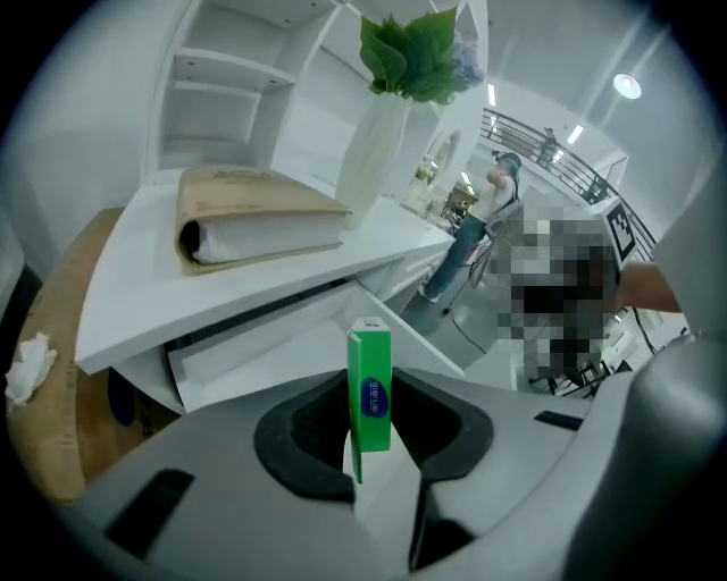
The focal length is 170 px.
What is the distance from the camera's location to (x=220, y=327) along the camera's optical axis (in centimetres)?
20.7

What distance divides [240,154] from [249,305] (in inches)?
21.45

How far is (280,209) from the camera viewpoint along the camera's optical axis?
0.397ft

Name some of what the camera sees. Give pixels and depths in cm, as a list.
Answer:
- open white drawer (290, 336): 28.7 cm
- tan book (257, 216): 11.0 cm

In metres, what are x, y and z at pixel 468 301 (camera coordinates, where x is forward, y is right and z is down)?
(2.246, 1.488, 0.191)

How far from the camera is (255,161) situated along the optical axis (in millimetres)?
363

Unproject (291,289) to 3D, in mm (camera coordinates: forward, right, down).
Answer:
(136, -61, 2)

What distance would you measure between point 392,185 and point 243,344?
1.025 m

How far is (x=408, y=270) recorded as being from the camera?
0.422 meters

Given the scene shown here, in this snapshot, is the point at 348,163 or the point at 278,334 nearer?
the point at 348,163

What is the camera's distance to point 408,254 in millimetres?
323

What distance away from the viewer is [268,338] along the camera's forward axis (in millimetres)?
241

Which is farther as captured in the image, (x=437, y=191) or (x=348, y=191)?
(x=437, y=191)

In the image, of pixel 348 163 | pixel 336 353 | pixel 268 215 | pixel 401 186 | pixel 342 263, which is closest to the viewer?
pixel 268 215

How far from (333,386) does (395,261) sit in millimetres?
283

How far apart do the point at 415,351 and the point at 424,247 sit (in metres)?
0.233

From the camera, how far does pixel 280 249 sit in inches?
5.66

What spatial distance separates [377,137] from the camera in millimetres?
181
